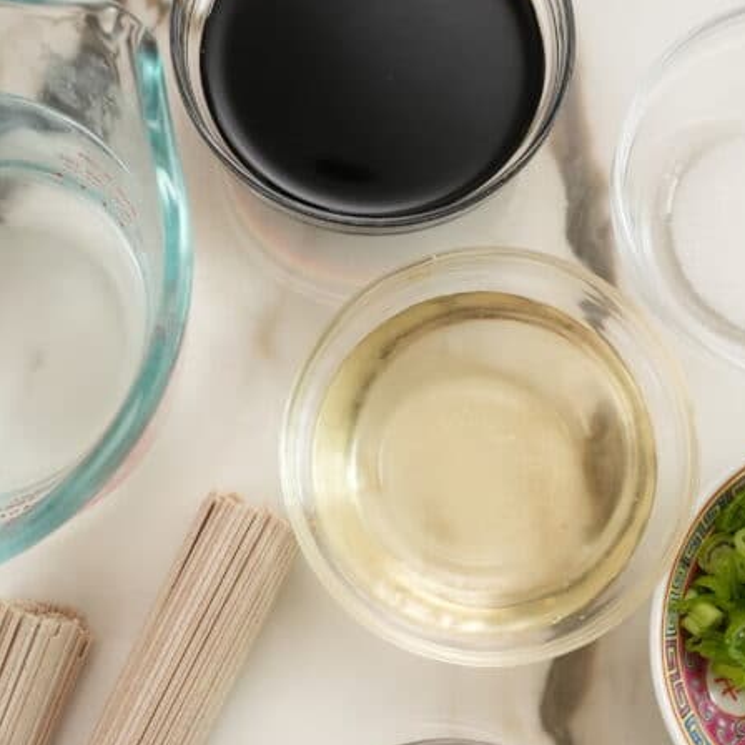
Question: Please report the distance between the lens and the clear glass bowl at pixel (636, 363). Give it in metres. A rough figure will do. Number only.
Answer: 0.41

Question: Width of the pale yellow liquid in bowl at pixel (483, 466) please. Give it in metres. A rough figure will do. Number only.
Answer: 0.08

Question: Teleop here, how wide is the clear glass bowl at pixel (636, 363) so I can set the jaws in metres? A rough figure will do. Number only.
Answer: 0.09

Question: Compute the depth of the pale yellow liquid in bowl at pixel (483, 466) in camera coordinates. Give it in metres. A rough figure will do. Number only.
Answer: 0.41

